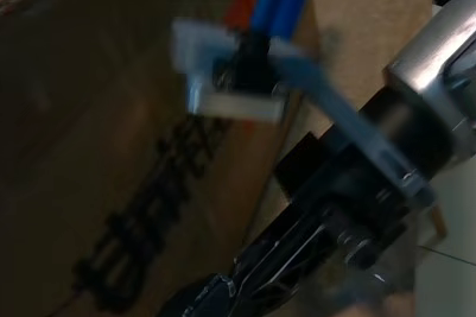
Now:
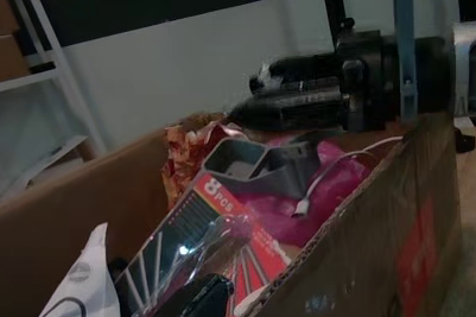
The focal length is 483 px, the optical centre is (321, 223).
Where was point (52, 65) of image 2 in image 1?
out of view
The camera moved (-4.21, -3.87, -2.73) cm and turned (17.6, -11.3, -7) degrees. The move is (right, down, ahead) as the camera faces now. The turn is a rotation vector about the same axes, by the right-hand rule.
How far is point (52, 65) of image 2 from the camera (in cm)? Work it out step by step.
Match in image 1: out of view, so can't triangulate
Depth ≈ 137.2 cm
